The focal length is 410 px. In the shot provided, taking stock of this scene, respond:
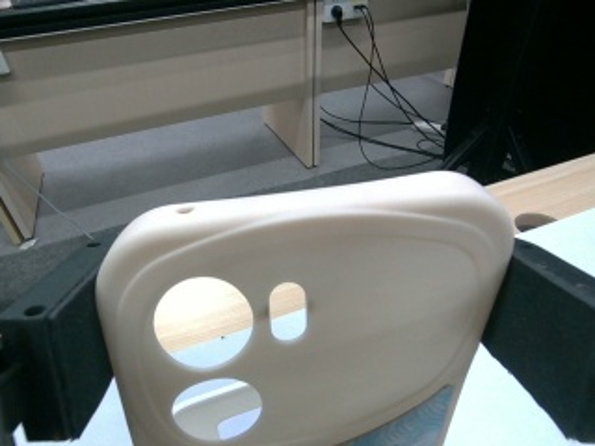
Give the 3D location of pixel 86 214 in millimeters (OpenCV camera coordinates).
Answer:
(-862, -34, 1583)

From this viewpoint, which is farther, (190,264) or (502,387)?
(502,387)

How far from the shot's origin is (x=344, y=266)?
3.02 inches

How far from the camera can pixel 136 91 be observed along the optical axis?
52.83 inches

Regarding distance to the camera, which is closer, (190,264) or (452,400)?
(190,264)

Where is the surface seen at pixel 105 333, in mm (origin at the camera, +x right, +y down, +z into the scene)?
(-37, 21, 74)

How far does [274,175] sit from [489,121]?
849 millimetres

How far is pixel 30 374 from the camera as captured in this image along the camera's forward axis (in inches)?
2.43

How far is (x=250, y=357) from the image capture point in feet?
0.266

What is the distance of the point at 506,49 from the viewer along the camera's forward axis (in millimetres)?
1244

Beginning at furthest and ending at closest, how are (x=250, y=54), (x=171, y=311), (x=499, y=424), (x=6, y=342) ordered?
(x=250, y=54)
(x=171, y=311)
(x=499, y=424)
(x=6, y=342)

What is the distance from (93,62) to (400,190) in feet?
4.662

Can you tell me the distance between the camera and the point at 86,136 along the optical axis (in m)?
1.354

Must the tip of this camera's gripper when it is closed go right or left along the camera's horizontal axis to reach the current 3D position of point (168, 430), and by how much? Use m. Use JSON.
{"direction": "left", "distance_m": 0.029}

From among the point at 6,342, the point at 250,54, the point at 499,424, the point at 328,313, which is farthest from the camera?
the point at 250,54

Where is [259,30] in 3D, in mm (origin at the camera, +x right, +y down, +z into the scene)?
(-136, -672, 1400)

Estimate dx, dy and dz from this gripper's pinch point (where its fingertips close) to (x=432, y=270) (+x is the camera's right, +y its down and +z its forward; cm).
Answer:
(2.5, 0.2, -3.3)

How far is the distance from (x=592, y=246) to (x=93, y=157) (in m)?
2.072

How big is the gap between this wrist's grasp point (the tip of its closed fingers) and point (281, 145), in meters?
1.937

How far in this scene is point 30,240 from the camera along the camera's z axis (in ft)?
4.758

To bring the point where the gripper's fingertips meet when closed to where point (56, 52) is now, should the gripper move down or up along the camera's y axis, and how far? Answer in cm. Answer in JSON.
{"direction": "up", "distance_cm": 52.6}

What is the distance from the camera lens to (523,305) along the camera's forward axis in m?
0.084

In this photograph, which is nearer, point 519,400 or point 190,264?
point 190,264

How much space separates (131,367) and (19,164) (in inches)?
70.54

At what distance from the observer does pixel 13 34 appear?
2.414 ft

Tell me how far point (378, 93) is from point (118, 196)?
1.511 meters
